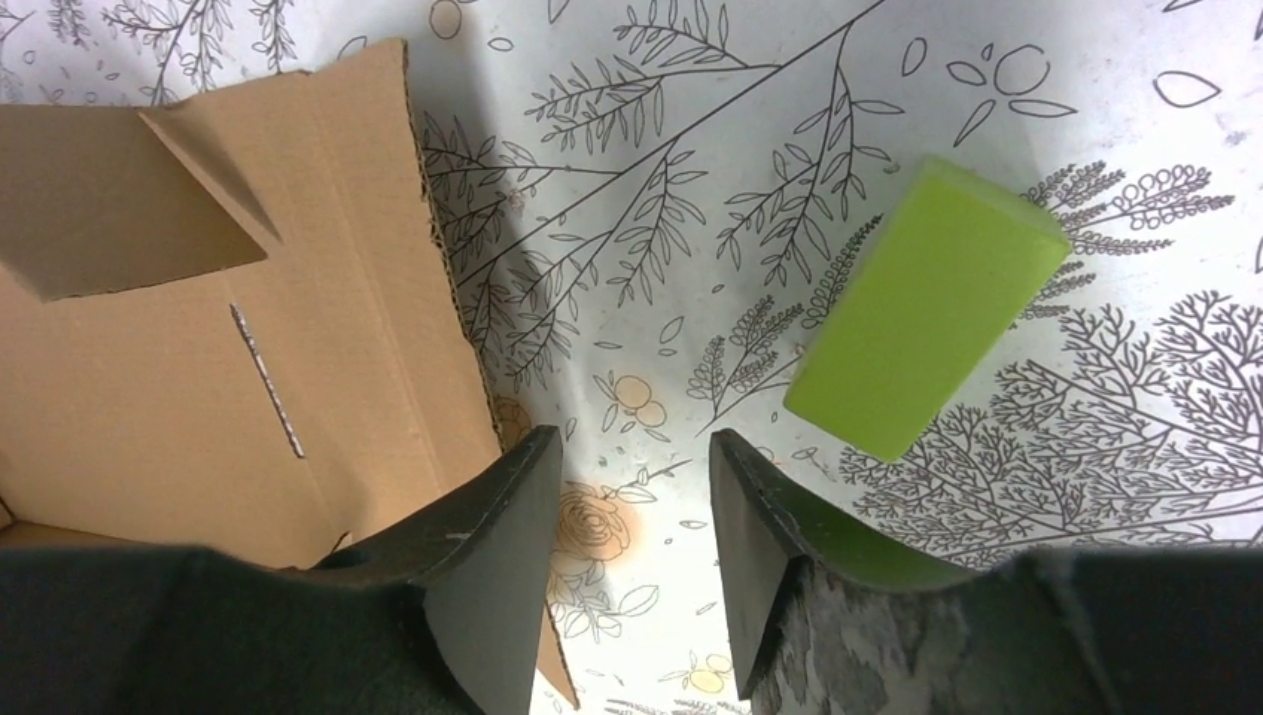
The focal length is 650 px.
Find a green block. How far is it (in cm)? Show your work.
Position in the image: (971, 252)
Opposite edges: (862, 271), (983, 355)
Size in pixels = √((983 − 862)² + (355 − 271)²) = 147 px
Physical size ≈ 2.5 cm
Distance = focal length × physical size / size in pixels = 650 × 2.5 / 147 = 11.1 cm
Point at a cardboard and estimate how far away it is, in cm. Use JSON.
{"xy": [243, 408], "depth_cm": 23.1}
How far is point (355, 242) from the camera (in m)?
0.176
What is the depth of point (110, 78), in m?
0.186
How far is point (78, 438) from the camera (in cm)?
28.3
